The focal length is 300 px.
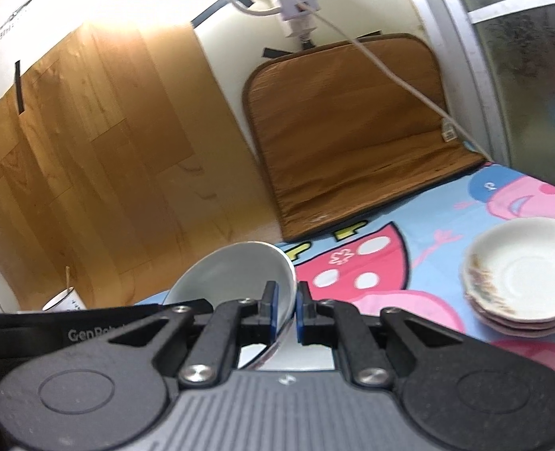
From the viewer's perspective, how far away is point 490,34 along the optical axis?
332 millimetres

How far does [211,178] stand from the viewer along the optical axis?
51.7 cm

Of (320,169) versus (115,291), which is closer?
(320,169)

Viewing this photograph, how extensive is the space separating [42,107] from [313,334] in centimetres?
65.8

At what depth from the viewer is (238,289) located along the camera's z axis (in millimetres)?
171

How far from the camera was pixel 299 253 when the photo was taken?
16.41 inches

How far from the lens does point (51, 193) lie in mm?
494

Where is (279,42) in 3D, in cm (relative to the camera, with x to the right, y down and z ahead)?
(0.1, -31.2, 44.0)

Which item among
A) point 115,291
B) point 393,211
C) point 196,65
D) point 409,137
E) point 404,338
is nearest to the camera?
point 404,338

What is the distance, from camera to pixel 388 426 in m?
0.041

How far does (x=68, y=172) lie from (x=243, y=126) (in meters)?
0.367

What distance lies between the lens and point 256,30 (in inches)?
16.91

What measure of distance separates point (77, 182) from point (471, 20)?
0.811 meters

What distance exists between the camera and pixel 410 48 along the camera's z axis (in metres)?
0.439

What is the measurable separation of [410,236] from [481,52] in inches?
15.58

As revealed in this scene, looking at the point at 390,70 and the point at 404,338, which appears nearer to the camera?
the point at 404,338

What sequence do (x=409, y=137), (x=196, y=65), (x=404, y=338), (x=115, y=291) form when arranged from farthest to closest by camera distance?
(x=115, y=291), (x=409, y=137), (x=196, y=65), (x=404, y=338)

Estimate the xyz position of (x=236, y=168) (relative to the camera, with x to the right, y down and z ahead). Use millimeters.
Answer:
(-73, -100, 513)

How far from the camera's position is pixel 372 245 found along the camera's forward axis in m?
0.340

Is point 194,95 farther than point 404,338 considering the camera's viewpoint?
Yes

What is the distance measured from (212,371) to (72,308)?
568 millimetres

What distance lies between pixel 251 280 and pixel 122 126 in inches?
17.73

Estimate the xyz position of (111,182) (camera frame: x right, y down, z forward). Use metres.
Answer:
(-0.316, -0.080, 0.500)
